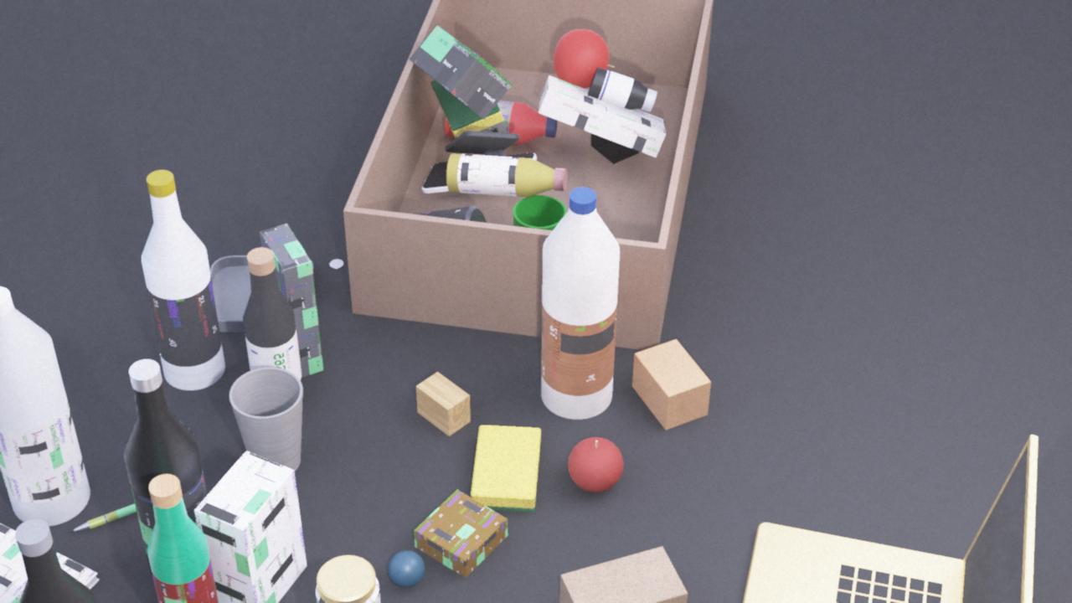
dist the bottle at pixel (180, 293) to the box at pixel (601, 117)? Answer in a sentence. The actual distance between the bottle at pixel (180, 293) and the box at pixel (601, 117) is close to 0.65 meters.
how far away is the surface at (666, 394) from the surface at (21, 424)
Answer in a sentence. The estimated distance from the surface at (666, 394) to the surface at (21, 424) is 0.73 meters.
I'm trying to figure out how much farther back the box at pixel (601, 117) is than the bottle at pixel (180, 293). Any idea? Answer in a sentence. Taking the bottle at pixel (180, 293) as the reference, the box at pixel (601, 117) is farther away by 0.33 meters.
In this picture, how far from the camera is the surface at (962, 546)? Answer in a sentence. The distance between the lens and the surface at (962, 546) is 1.88 meters.
The surface at (909, 576) — depth? Answer in a sentence. The surface at (909, 576) appears at a camera distance of 1.84 meters.
Compare the depth of the surface at (119, 214) and the surface at (812, 535); which is closer to the camera? Answer in a sentence. Between the surface at (119, 214) and the surface at (812, 535), the one more in the foreground is the surface at (812, 535).
Estimate how far from the lens the surface at (629, 273) is. Answer in a sentence. The distance from the camera to the surface at (629, 273) is 2.04 meters.
Give an estimate of the distance between the surface at (629, 273) and the surface at (812, 535). Answer in a sentence. The estimated distance from the surface at (812, 535) to the surface at (629, 273) is 0.39 meters.
